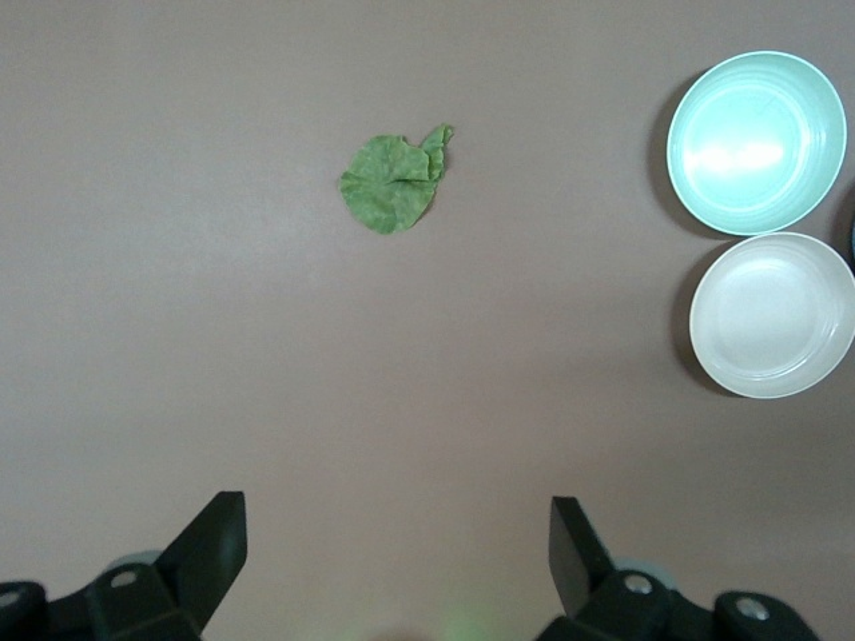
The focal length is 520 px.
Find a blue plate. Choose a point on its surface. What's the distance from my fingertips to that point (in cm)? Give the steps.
Where the fingertips would meet: at (399, 522), depth ≈ 16.4 cm
Blue plate: at (758, 127), depth ≈ 59.1 cm
Ahead = object depth − fingertip depth = 59.1 − 16.4 = 42.7 cm
Right of the fingertips ≈ 38.6 cm
Down from the fingertips ≈ -29.1 cm
Distance = √(ahead² + right² + down²) = √(42.7² + 38.6² + (-29.1)²) = 64.5 cm
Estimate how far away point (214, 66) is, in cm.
59.7
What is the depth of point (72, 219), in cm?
62.7
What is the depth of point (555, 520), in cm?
14.4
